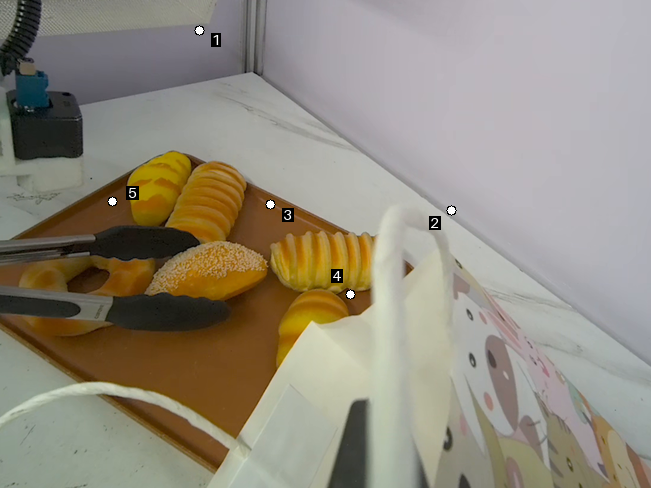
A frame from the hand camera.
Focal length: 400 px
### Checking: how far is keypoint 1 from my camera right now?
0.728 m

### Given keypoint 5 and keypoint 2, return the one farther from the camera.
Keypoint 2

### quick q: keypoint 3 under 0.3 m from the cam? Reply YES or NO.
NO

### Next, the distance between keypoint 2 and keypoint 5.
0.454 m

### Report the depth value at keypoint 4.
0.452 m

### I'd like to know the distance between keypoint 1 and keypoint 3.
0.407 m

